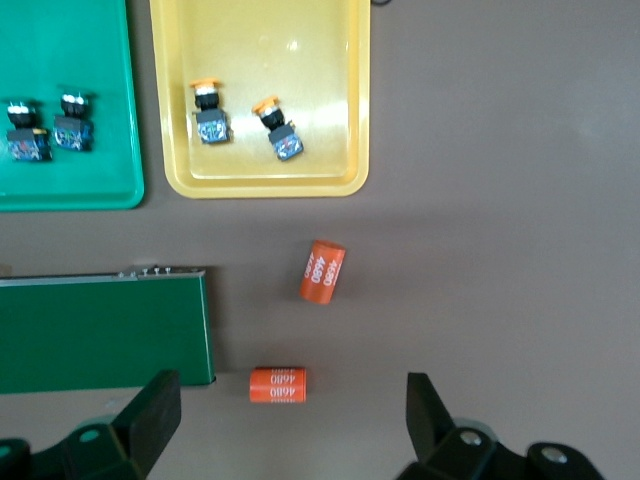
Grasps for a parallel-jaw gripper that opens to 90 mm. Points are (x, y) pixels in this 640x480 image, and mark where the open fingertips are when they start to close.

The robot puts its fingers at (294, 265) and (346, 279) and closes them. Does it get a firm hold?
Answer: Yes

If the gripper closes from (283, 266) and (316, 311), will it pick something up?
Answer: No

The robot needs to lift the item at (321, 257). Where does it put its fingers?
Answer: [[299, 264], [343, 276]]

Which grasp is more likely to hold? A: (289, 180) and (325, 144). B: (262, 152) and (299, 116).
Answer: B

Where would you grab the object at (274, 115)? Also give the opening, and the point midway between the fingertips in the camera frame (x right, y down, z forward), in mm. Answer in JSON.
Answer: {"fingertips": [[261, 139], [297, 118]], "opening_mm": 56, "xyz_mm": [-57, -149, 512]}

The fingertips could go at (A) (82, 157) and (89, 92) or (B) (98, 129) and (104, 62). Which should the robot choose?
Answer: A

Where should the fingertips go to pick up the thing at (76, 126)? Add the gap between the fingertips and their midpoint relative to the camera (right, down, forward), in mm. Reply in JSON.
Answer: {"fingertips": [[66, 153], [93, 93]], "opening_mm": 87, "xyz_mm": [-319, -154, 503]}

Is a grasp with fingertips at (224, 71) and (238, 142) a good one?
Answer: No

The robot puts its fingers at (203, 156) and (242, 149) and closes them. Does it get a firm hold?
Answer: No

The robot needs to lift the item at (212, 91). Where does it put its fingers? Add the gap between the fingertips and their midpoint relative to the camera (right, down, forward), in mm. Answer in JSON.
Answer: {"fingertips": [[191, 115], [231, 105]], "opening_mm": 54, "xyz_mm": [-145, -171, 504]}

